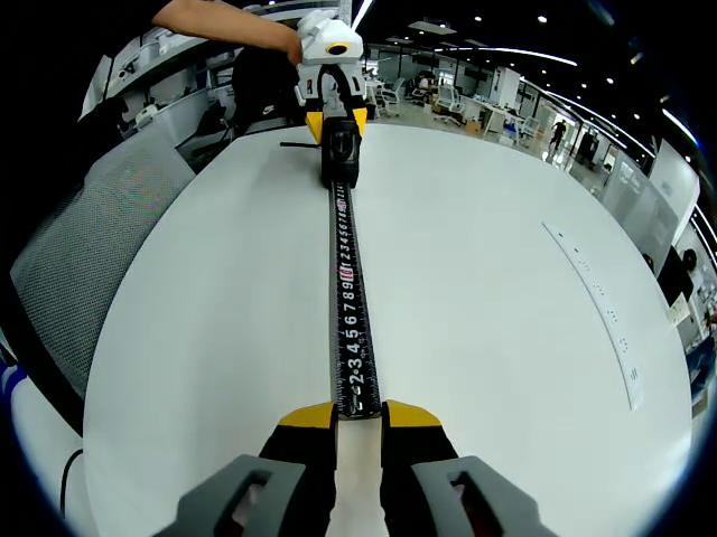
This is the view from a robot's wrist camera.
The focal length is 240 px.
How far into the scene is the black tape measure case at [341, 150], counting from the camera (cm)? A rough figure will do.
25 cm

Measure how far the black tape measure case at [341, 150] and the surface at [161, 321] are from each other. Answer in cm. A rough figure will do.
26 cm

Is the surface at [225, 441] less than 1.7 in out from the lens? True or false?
false

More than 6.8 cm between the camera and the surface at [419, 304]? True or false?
true

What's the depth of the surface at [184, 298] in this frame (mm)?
161 mm

